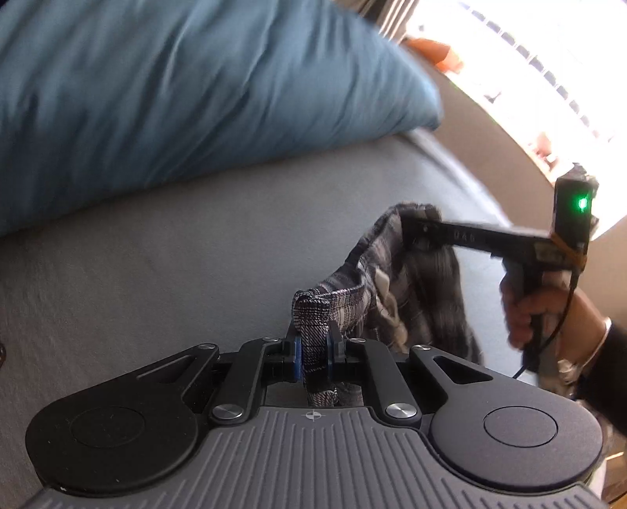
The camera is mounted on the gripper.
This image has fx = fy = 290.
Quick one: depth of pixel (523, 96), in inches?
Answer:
I'd say 42.5 inches.
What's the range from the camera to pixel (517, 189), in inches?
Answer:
41.0 inches from the camera.
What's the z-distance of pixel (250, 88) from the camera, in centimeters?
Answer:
Around 27.3 centimeters.
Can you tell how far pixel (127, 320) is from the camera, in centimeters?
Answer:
The depth is 21.9 centimeters.
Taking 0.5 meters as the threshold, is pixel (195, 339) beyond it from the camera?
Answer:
no
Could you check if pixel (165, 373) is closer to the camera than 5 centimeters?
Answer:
no
